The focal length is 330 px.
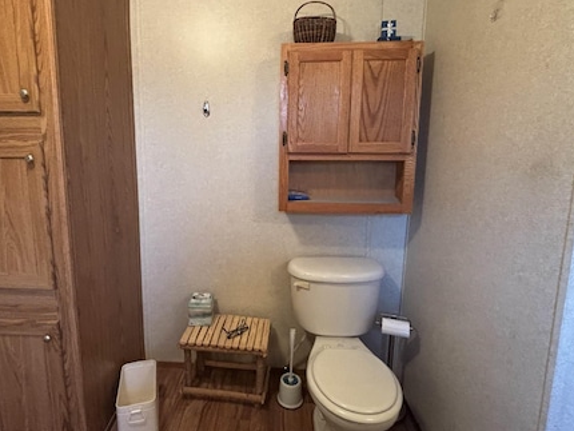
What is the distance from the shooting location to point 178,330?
6.59 feet

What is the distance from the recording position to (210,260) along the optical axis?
1.91m

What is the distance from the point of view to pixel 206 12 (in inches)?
61.7

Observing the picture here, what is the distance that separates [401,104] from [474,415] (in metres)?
1.20

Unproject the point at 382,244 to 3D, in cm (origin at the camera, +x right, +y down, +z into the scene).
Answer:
(50, 14, 190)

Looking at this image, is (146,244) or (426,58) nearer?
(426,58)

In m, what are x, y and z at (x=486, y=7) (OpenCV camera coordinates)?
(0.67, -0.72, 1.15)

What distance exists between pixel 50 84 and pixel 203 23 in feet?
2.87

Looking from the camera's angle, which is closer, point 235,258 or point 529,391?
point 529,391

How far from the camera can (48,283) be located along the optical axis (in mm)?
1194

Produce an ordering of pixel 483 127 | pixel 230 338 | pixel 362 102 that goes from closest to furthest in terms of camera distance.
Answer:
pixel 483 127
pixel 362 102
pixel 230 338

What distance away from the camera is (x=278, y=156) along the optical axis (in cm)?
166

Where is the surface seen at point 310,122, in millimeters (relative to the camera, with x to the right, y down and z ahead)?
(96, -431, 1487)

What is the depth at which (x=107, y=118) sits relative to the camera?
4.58 feet

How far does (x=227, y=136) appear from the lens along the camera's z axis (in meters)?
1.72

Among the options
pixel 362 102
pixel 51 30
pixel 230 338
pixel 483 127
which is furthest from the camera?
pixel 230 338

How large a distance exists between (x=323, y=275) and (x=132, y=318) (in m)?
1.07

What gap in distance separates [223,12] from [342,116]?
2.72 feet

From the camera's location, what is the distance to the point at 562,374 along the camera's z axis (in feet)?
3.26

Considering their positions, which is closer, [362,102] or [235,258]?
[362,102]

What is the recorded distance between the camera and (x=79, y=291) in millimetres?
1256

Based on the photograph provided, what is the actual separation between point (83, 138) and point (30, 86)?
0.85 feet

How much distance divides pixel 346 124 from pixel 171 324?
4.96ft
